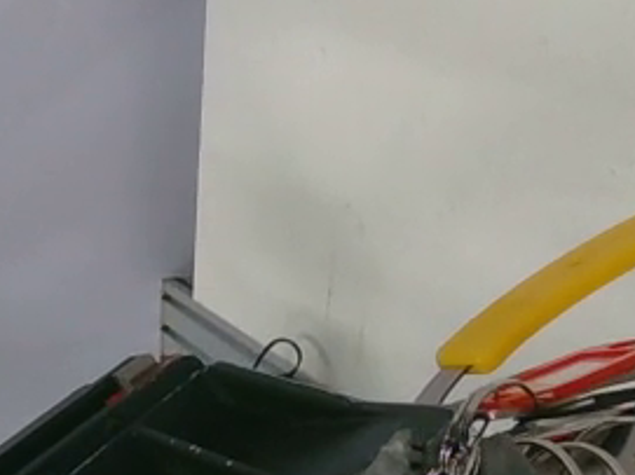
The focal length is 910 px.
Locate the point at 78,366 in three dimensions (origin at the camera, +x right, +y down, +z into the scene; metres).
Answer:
(-0.205, 0.114, 0.825)

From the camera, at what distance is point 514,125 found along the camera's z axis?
461 mm

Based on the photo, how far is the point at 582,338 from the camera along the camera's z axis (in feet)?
1.389

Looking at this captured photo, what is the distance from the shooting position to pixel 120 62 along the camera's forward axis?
787mm

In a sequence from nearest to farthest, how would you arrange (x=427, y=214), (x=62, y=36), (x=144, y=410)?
(x=144, y=410)
(x=427, y=214)
(x=62, y=36)

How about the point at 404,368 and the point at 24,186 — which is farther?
the point at 24,186

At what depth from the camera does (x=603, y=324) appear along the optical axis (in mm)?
411

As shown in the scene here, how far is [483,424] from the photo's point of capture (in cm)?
16.9

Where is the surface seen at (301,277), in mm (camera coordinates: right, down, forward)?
(-10, 29, 647)

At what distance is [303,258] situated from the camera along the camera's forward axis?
64.2 centimetres

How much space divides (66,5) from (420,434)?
656 mm

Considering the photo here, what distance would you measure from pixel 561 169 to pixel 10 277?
50.3cm

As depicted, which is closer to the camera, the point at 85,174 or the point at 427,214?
the point at 427,214

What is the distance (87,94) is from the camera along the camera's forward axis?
77.9cm

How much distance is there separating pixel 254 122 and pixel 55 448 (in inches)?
19.89

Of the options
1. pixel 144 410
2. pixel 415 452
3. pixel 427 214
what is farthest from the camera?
pixel 427 214

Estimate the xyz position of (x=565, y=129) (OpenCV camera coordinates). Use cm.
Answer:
(11.8, -5.1, 43.0)

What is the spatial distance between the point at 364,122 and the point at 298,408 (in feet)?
1.278

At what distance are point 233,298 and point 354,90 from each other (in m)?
0.229

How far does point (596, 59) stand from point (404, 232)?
0.169m

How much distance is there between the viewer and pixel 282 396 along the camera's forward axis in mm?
205

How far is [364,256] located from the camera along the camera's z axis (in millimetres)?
579

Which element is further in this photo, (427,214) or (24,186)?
(24,186)
